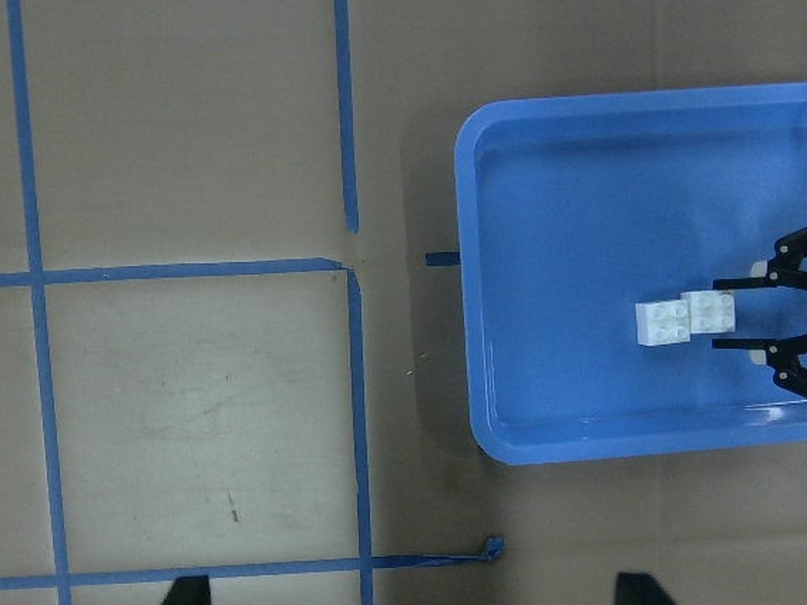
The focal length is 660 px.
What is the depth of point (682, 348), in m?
0.521
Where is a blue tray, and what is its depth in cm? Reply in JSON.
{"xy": [607, 202], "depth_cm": 50.8}
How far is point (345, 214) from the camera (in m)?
0.505
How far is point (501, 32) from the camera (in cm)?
49.6
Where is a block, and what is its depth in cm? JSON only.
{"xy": [663, 321], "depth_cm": 49.9}
